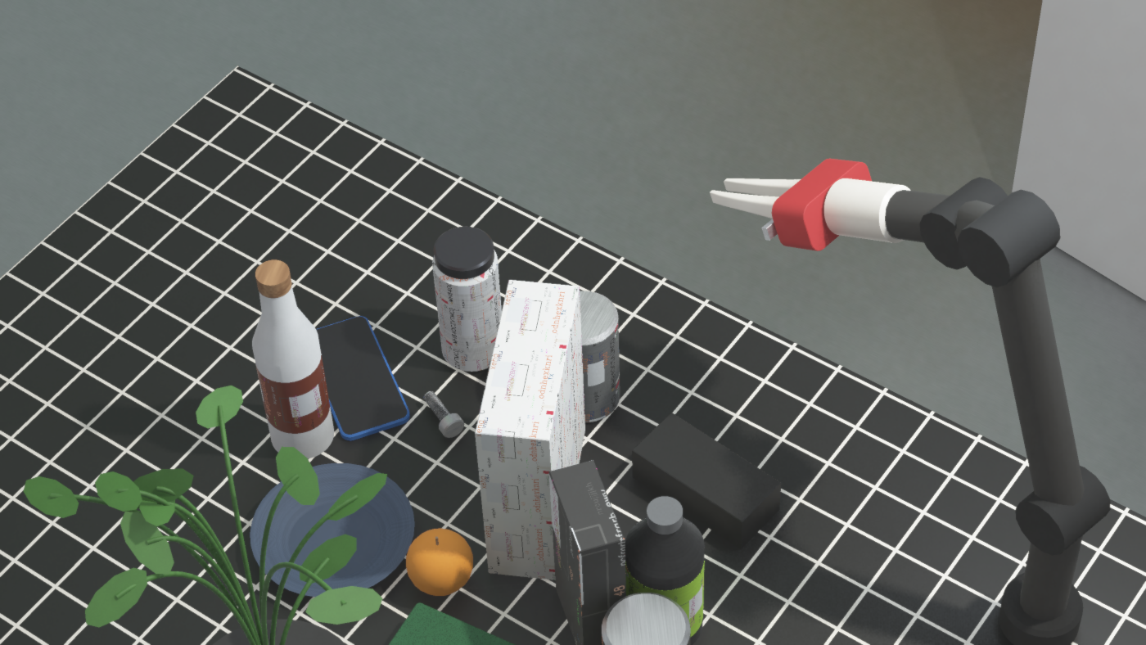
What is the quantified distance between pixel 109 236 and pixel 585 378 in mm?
554

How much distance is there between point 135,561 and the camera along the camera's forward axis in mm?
2187

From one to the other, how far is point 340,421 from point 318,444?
0.038 m

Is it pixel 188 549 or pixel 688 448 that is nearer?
pixel 188 549

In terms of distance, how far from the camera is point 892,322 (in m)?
3.434

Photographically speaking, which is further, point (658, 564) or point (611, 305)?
point (611, 305)

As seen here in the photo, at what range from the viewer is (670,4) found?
3.885 meters

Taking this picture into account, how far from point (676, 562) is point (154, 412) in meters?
0.576

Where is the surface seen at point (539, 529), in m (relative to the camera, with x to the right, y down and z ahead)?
(-0.030, 0.182, 2.104)

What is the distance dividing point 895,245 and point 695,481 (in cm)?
142.9

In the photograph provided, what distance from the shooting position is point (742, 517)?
2.146m

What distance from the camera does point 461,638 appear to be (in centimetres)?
208.9

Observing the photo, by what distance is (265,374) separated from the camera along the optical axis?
85.46 inches

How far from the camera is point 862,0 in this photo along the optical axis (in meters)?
3.878

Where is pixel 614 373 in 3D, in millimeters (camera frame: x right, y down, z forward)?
(39, 48, 2241)

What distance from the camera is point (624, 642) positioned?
6.514ft

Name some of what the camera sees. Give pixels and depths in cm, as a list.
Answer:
- bottle [290, 367]: 215.4 cm
- phone [359, 380]: 230.8 cm

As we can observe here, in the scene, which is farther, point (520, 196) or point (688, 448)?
point (520, 196)
